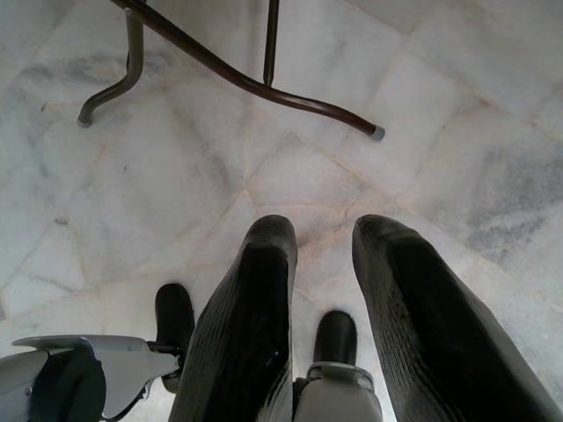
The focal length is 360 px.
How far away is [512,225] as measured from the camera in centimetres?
62.9

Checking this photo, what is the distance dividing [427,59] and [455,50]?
0.056m

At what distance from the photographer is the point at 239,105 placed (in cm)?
74.2

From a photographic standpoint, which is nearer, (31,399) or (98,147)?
(31,399)

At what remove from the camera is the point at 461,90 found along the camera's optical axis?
26.90 inches

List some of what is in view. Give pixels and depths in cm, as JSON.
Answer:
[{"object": "dark table leg", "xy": [237, 76], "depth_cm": 55.7}, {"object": "pale marble floor", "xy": [457, 132], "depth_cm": 67.0}]

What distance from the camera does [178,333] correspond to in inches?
25.14

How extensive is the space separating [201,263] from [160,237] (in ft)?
0.339

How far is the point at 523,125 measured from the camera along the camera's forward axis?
656 mm

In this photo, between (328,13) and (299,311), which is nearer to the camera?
(299,311)

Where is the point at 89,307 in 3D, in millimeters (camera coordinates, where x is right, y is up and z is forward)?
(-388, -199, 720)

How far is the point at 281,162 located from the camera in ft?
2.324

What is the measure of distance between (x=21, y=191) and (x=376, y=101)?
0.797 metres

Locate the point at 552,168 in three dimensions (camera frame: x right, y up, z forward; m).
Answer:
(0.489, 0.074, 0.635)

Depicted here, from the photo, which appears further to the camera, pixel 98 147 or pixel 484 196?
pixel 98 147

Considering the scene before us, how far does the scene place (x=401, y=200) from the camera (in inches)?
26.09

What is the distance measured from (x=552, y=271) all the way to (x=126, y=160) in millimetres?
842

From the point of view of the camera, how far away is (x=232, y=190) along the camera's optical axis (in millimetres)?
714
